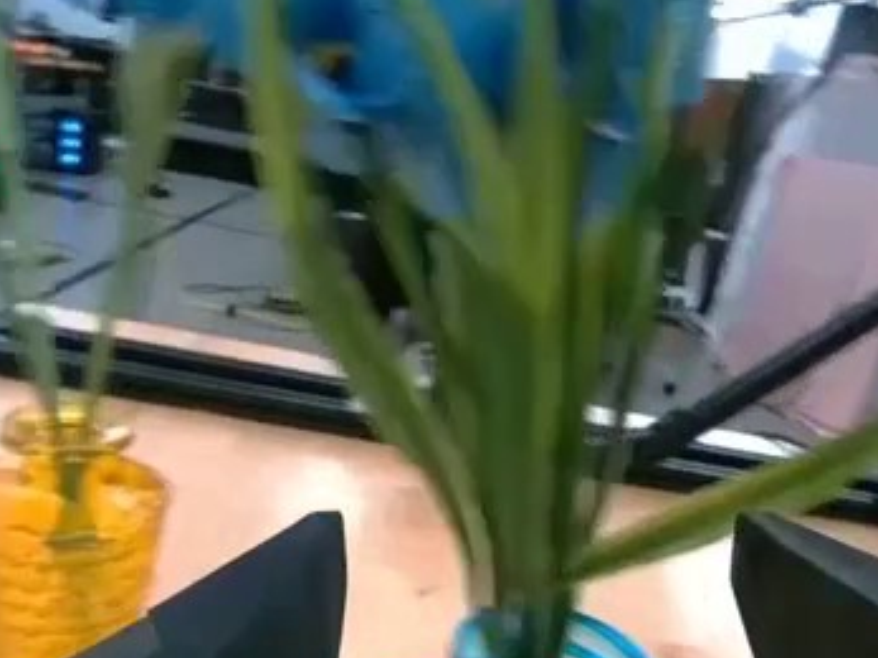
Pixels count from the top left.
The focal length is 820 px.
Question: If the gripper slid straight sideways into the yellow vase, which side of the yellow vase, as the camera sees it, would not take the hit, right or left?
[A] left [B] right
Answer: [A] left

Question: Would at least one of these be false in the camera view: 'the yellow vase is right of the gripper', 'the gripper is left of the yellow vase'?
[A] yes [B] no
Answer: [A] yes

